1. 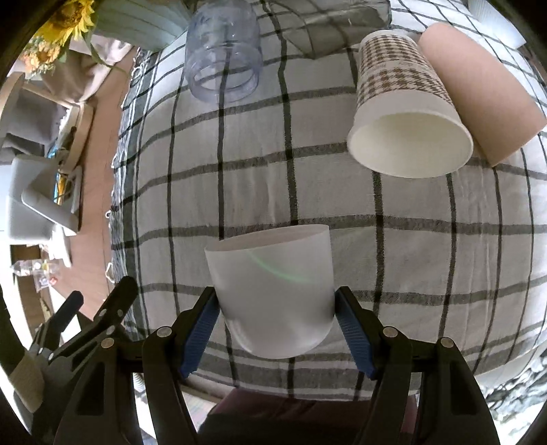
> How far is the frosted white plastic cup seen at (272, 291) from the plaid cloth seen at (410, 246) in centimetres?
10.2 centimetres
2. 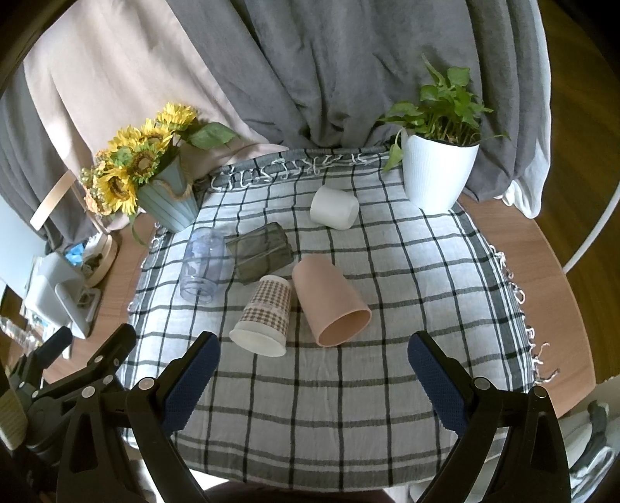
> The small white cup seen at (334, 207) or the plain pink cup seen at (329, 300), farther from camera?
The small white cup
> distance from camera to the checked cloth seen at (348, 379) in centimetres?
26.9 centimetres
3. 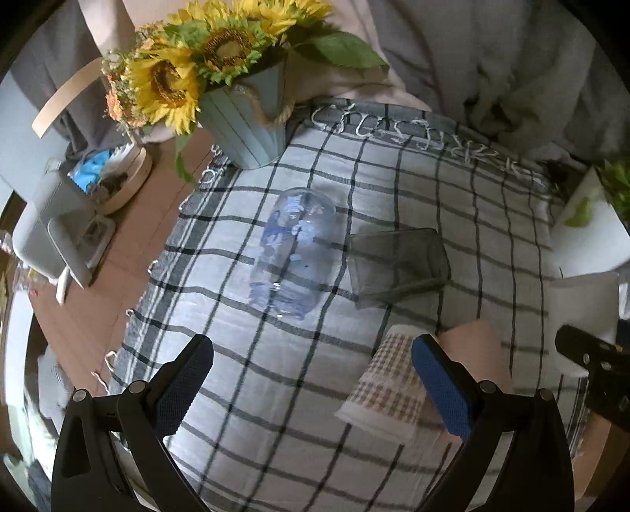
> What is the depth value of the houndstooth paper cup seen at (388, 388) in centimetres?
15.7 centimetres
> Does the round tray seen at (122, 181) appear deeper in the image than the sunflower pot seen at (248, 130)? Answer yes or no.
Yes
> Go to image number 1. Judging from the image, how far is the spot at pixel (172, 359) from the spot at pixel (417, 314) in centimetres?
15.3 centimetres
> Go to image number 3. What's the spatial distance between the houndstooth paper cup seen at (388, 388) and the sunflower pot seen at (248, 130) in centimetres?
31.8 centimetres
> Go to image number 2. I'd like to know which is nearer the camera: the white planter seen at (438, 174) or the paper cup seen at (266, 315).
The paper cup
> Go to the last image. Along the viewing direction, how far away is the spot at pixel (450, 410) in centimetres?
6.4 centimetres
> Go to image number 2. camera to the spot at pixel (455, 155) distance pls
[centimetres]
28.5 centimetres
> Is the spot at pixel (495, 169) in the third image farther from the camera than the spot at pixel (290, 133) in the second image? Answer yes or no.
No
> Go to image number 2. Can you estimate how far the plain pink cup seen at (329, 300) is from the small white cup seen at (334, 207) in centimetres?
17.0 centimetres
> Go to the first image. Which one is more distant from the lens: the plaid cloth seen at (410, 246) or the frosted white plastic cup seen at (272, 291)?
The plaid cloth
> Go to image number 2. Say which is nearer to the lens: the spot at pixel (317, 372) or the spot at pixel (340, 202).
The spot at pixel (317, 372)
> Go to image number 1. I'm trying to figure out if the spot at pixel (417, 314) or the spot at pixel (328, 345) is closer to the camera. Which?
The spot at pixel (417, 314)
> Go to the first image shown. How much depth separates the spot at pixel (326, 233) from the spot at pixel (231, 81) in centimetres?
6.3 centimetres
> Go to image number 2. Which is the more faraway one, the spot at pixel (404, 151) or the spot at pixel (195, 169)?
The spot at pixel (195, 169)
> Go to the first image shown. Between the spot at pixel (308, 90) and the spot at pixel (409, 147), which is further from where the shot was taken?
The spot at pixel (308, 90)
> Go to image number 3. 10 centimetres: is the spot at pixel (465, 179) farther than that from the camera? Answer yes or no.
Yes
